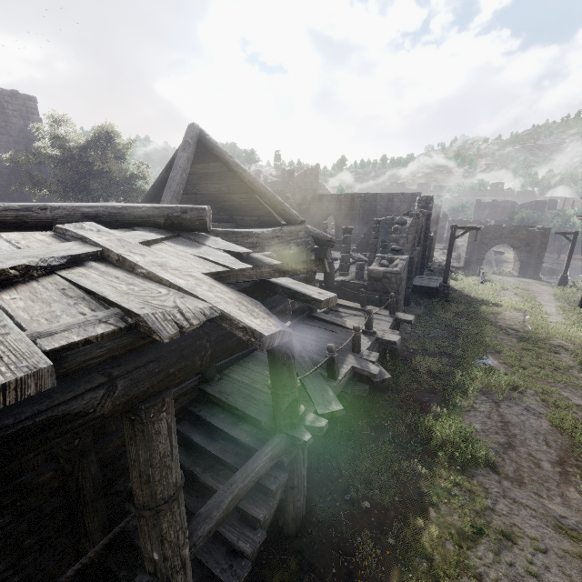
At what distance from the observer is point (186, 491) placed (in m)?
4.76

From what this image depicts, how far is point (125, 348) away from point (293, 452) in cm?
356

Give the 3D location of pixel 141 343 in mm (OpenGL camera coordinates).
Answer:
(-1105, -386, -2150)

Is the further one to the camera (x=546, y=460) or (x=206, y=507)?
(x=546, y=460)

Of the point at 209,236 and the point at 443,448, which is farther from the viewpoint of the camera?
the point at 443,448

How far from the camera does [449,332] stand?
13.8m

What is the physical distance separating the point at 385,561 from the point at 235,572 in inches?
104

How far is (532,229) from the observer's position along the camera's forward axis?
3197cm

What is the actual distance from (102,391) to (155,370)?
41 centimetres

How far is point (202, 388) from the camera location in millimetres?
5742

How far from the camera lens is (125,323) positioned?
6.57 ft

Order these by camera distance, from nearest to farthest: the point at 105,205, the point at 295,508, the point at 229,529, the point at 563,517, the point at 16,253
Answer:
the point at 16,253
the point at 229,529
the point at 105,205
the point at 295,508
the point at 563,517

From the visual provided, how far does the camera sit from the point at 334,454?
695 cm

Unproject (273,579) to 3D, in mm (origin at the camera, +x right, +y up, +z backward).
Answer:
(-272, -4434, -4469)

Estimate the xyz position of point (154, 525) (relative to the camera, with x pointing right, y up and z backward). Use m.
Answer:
(-1.26, -2.16, -2.69)

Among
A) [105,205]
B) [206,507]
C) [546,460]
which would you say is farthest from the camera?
[546,460]

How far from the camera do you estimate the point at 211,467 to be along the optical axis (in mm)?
4910

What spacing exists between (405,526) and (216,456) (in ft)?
12.3

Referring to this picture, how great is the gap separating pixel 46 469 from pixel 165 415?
8.61 ft

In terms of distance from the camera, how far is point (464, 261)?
116 feet

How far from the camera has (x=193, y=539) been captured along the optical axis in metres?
3.16

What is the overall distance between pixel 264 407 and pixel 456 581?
395 cm
